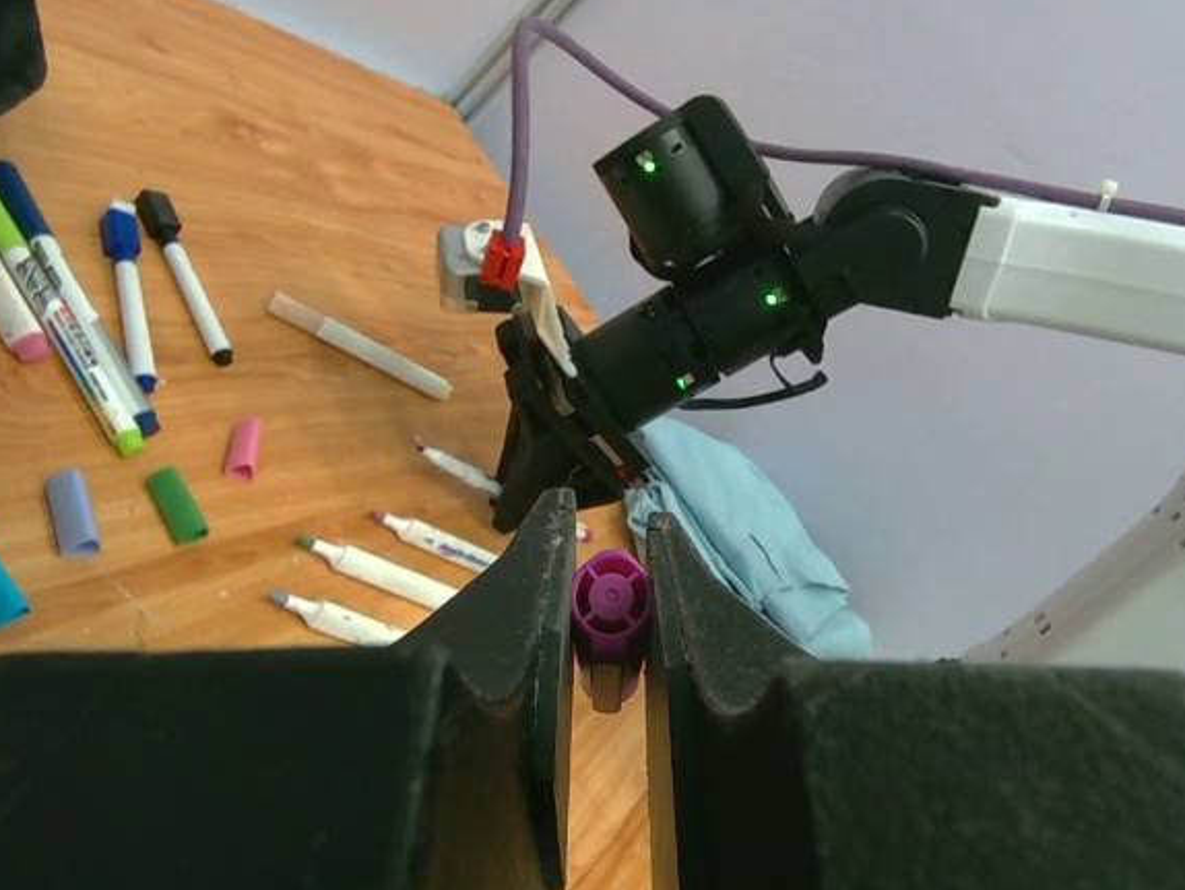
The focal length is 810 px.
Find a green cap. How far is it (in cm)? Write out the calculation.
Location: (166, 486)
Opposite edges: (160, 472), (196, 542)
Span in pixels = sqrt((196 - 160)**2 + (542 - 472)**2) = 79 px
Actual span ~ 3.2 cm
Depth = focal length * actual span / span in pixels = 810 * 3.2 / 79 = 32.8 cm
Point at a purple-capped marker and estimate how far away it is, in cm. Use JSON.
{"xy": [612, 587], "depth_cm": 11.4}
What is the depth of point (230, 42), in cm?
59.0
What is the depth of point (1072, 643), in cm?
43.0
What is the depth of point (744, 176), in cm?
37.0
